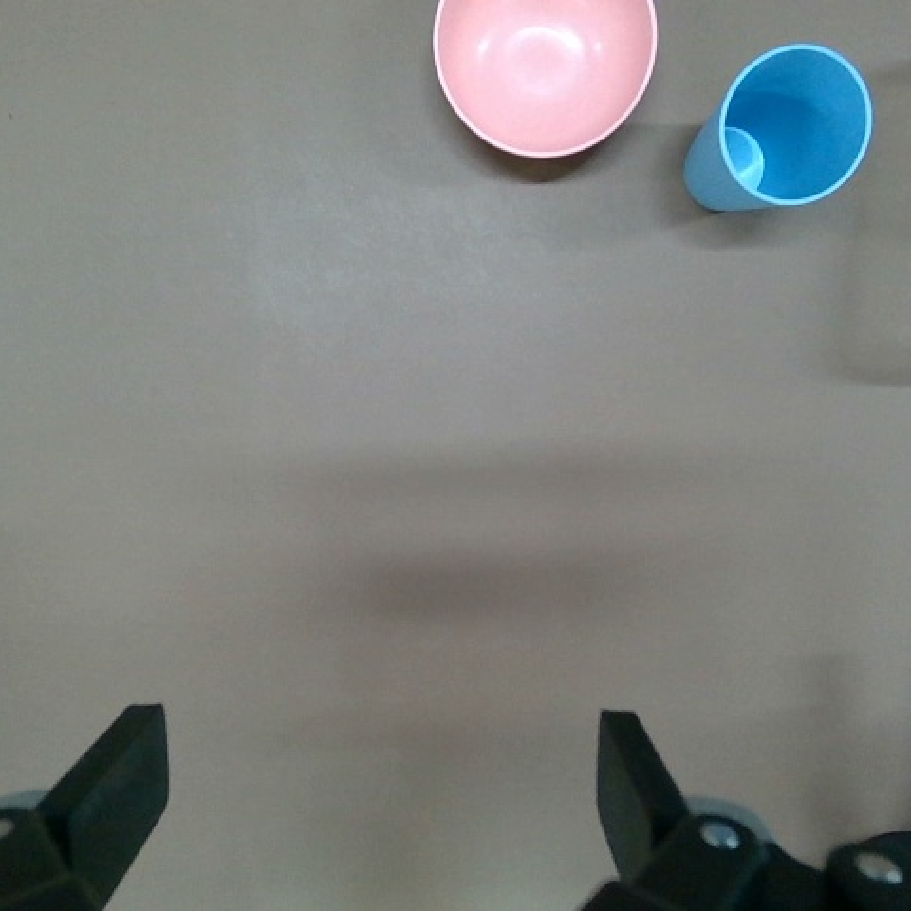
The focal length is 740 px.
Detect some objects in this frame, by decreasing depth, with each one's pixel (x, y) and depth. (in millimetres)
pink bowl: [532, 78]; 484 mm
blue plastic cup: [794, 126]; 452 mm

